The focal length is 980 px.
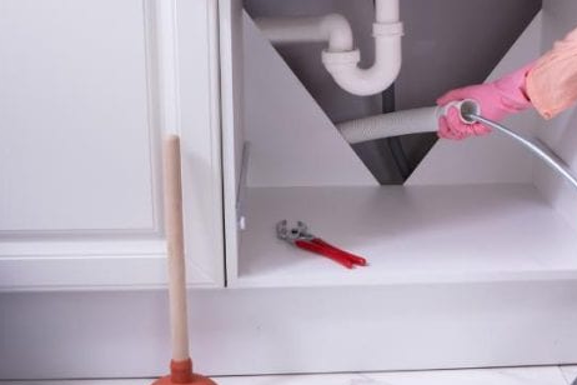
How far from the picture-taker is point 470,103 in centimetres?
144

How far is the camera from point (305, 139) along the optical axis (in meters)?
1.85

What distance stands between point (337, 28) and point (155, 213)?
453 mm

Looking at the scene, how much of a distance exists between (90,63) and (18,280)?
325 mm

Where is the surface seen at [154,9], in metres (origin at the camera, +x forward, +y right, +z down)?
(1.31, -0.17, -0.24)

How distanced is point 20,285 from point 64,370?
0.18 meters

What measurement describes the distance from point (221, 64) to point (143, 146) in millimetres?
154

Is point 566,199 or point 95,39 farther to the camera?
point 566,199

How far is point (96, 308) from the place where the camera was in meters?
1.49

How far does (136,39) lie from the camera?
1.31 meters

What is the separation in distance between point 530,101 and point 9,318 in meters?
0.82

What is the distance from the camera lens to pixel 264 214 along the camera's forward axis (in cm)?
171

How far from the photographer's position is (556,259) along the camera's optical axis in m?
1.46

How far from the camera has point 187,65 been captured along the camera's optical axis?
4.33ft

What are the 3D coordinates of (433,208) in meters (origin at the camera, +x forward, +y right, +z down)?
(1.74, 0.26, 0.03)

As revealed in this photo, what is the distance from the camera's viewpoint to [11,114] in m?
1.34

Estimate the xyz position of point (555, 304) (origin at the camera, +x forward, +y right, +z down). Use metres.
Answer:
(1.50, 0.41, 0.17)

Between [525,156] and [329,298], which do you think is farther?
[525,156]

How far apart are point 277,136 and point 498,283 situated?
0.56 meters

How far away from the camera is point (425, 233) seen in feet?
5.25

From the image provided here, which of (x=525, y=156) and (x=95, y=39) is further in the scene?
(x=525, y=156)
